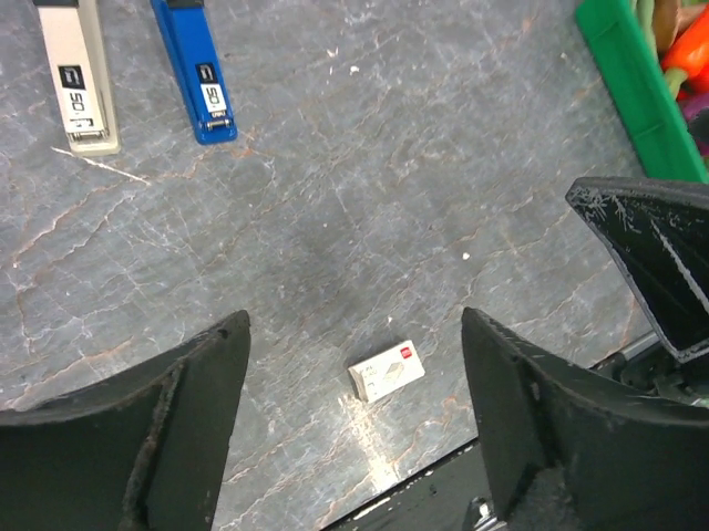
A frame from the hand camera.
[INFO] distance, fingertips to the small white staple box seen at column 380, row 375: 20.5 cm
